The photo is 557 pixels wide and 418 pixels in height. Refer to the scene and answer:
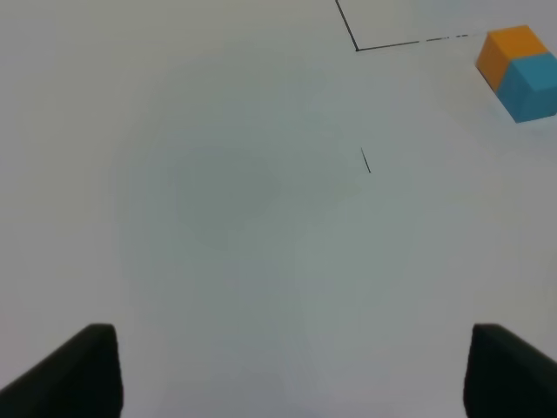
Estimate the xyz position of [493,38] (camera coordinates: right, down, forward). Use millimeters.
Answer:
(181, -150, 460)

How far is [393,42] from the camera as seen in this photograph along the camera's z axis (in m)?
0.52

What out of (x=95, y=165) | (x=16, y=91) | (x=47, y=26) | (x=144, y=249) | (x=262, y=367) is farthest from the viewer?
(x=47, y=26)

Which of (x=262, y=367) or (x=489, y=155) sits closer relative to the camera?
(x=262, y=367)

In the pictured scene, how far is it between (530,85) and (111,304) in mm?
362

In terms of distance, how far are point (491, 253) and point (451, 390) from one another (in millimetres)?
107

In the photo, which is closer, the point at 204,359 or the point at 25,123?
the point at 204,359

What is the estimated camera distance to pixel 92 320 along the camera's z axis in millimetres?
344

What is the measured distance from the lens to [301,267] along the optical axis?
36.8 cm

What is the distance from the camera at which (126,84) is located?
19.06 inches

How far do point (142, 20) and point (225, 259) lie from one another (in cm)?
30.3

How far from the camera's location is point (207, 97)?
0.47 m

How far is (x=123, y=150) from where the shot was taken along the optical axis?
0.44 metres

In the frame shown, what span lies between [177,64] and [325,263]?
254mm

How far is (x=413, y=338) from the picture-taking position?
33.6cm

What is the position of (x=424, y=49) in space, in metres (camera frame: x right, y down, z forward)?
(0.136, -0.158, 0.514)

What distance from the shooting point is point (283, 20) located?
543 millimetres

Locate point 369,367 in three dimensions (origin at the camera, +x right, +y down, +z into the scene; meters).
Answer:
(0.053, 0.095, 0.326)

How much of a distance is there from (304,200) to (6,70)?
314mm

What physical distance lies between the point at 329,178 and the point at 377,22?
216 mm

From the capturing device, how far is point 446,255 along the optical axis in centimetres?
37.3

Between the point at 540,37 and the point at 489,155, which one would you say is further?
the point at 540,37

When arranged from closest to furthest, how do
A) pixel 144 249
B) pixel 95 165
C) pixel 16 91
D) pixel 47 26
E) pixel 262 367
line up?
pixel 262 367 → pixel 144 249 → pixel 95 165 → pixel 16 91 → pixel 47 26
